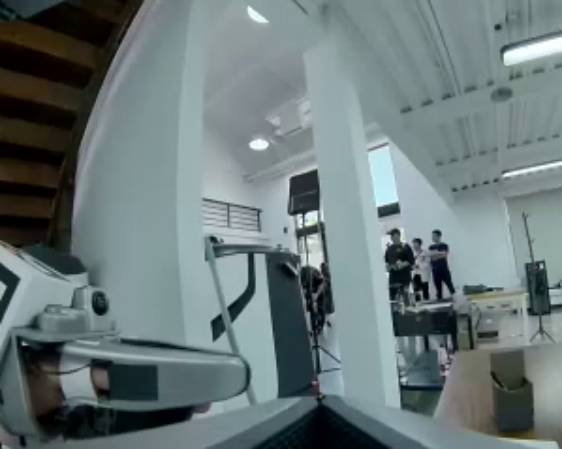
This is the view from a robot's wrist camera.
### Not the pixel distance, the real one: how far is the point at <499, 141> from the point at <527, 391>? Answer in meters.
My estimate is 4.24 m.

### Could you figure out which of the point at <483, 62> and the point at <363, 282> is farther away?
Looks like the point at <483, 62>.

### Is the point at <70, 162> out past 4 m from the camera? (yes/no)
No.

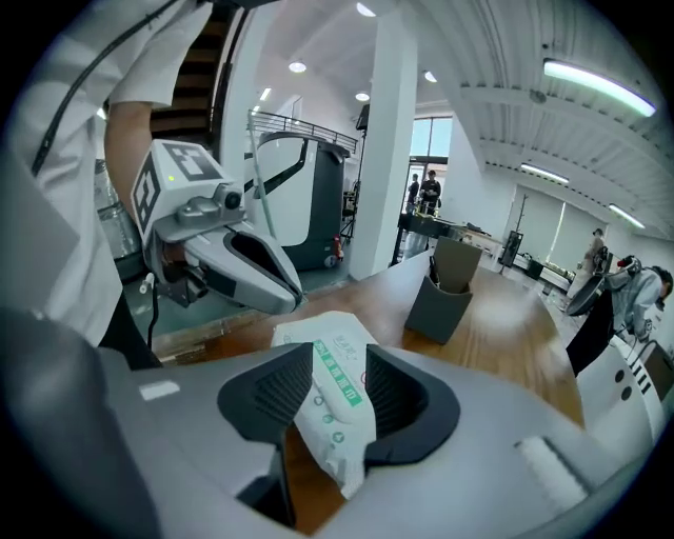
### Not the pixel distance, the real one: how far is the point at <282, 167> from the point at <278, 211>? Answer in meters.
My estimate is 0.29 m.

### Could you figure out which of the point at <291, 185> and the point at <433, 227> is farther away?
Looks like the point at <433, 227>.

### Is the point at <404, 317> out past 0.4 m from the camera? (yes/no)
No.

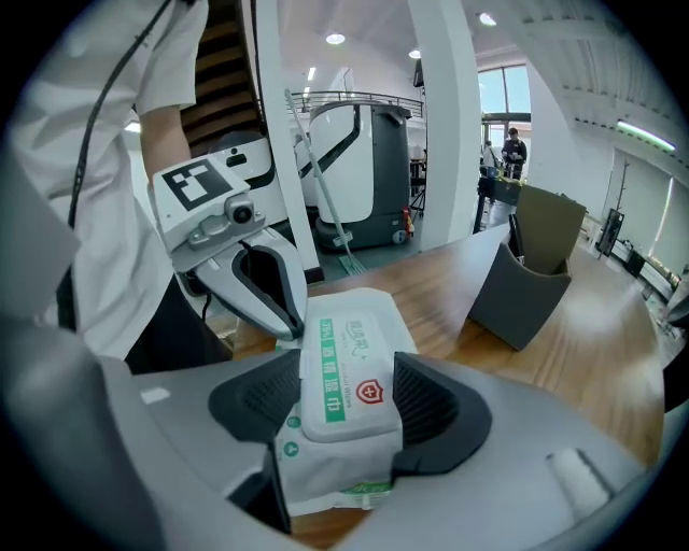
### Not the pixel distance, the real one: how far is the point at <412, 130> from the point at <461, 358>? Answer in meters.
My estimate is 6.47 m.

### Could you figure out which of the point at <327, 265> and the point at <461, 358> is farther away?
Looks like the point at <327, 265>.

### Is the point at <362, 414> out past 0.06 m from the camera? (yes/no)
Yes.

